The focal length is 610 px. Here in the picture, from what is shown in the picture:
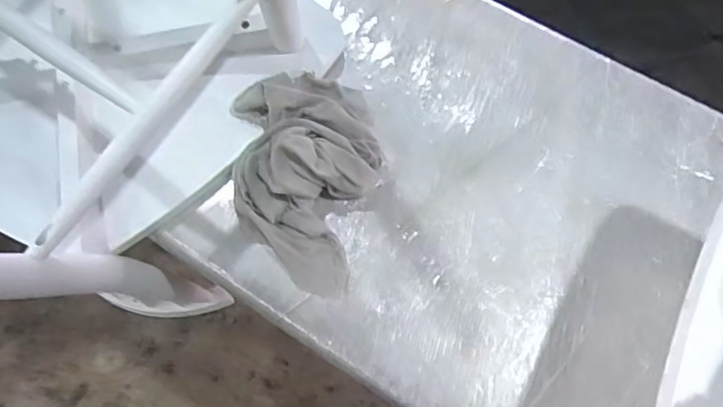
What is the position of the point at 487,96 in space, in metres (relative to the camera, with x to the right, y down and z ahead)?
(0.157, -0.133, 0.773)

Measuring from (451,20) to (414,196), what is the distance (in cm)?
27.4

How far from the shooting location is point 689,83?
5.792 ft

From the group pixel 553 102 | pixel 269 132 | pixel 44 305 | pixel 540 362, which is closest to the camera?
pixel 540 362

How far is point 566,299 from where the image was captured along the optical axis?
663mm

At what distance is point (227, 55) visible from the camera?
73.2cm

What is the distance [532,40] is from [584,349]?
408 millimetres

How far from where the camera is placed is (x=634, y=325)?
65.2cm

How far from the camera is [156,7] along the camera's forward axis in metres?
0.765

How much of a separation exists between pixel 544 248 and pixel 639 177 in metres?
0.152

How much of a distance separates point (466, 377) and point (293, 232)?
244 millimetres

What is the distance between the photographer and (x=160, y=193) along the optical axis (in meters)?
0.686

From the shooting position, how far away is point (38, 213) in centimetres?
71.9

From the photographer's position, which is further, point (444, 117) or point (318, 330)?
point (444, 117)

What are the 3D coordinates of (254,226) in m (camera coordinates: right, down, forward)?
(-0.120, 0.025, 0.682)

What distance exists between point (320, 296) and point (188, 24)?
1.233 feet

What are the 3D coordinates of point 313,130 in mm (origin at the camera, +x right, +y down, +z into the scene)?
(-54, -83, 698)

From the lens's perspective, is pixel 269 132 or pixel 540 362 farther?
pixel 269 132

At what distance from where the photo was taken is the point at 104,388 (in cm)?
123.8

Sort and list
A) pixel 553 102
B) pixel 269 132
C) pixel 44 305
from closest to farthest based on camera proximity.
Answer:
pixel 269 132 < pixel 553 102 < pixel 44 305

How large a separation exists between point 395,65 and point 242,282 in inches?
13.12

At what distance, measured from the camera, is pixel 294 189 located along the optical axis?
675mm
